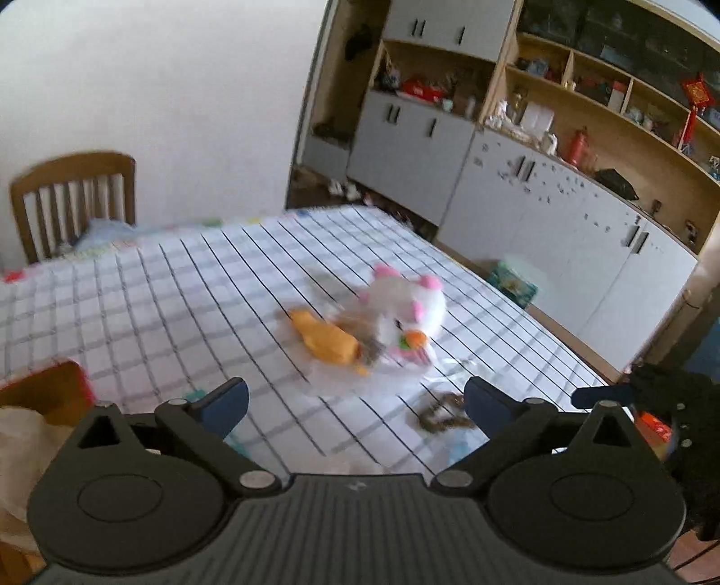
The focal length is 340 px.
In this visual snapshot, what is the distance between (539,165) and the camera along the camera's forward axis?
171.0cm

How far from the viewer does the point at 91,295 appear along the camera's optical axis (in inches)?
14.02

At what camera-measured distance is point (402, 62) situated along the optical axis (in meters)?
2.306

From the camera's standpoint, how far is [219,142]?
1099 mm

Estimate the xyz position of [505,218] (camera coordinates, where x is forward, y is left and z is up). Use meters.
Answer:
(1.980, -0.953, 0.524)

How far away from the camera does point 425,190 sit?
7.664 ft

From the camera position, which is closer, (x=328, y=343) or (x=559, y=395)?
(x=328, y=343)

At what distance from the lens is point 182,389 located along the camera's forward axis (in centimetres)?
30.6

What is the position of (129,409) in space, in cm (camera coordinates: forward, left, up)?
(26.6, 22.5, -10.8)

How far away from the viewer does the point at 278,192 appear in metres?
1.461

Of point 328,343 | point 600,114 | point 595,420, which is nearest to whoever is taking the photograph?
point 595,420

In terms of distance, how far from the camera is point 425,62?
2.201 m

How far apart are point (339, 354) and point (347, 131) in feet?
9.614

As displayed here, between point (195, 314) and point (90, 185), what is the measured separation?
82.6cm

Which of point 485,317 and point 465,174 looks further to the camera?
point 465,174

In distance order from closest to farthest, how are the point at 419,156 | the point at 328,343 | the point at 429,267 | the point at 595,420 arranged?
the point at 595,420 → the point at 328,343 → the point at 429,267 → the point at 419,156

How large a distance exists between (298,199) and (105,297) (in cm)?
239.2

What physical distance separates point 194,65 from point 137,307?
0.963 meters

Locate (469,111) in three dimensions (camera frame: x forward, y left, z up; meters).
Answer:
(1.933, -0.762, 1.278)

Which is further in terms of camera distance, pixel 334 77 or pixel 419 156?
pixel 334 77

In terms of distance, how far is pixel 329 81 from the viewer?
8.934 feet

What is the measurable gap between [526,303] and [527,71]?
1.555 m

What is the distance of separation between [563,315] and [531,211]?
69.5 centimetres
